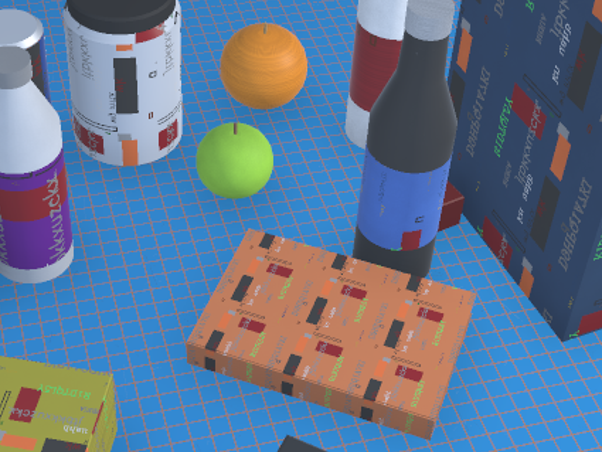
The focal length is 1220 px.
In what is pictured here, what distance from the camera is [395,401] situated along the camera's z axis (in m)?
0.807

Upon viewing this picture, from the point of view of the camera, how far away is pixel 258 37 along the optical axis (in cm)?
101.1

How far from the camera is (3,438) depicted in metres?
0.722

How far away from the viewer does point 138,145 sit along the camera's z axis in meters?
0.969

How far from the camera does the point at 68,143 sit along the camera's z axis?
3.301 feet

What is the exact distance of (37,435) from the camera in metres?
0.725

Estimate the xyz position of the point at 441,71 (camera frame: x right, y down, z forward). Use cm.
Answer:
(9.1, -10.0, 79.4)

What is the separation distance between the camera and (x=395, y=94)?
2.645 feet

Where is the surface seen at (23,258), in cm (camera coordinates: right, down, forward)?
(-20.1, 2.4, 87.4)

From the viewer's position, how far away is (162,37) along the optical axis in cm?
91.1

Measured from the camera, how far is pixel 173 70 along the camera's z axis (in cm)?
94.6

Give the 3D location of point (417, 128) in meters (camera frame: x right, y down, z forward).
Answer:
(0.077, -0.065, 0.808)
